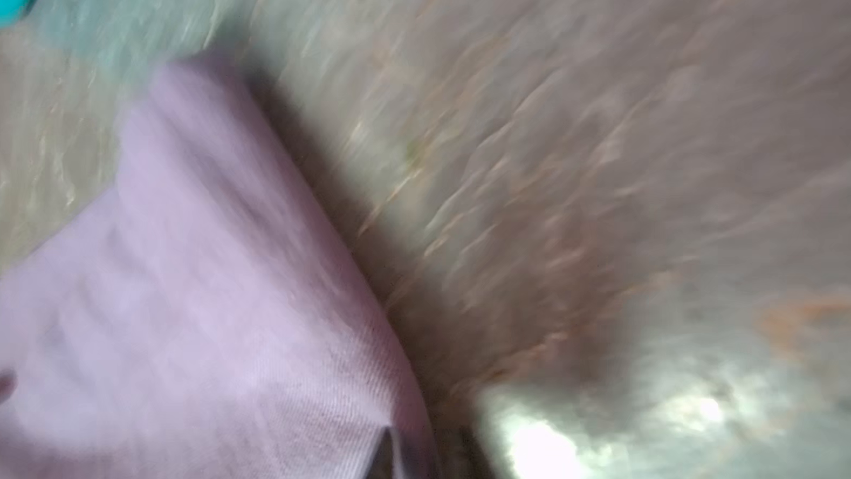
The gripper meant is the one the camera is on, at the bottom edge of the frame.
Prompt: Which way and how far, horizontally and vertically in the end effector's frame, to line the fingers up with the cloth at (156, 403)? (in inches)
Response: left by 3.9 / down by 0.8

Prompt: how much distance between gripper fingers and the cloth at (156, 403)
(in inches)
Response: 4.2

